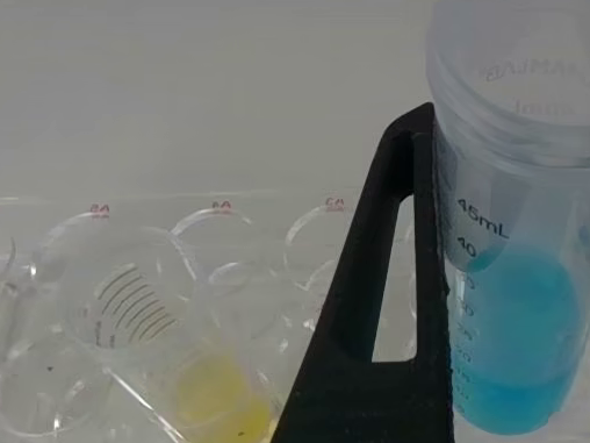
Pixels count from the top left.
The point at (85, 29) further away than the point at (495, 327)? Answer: yep
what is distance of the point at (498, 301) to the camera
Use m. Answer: 0.116
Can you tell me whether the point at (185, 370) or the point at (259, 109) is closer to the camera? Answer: point at (185, 370)
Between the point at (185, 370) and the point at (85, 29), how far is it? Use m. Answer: 0.239
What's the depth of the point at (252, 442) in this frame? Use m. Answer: 0.265
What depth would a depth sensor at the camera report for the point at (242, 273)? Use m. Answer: 0.321
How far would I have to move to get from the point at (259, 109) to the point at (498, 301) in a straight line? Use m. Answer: 0.268
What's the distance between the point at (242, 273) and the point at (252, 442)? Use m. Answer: 0.077
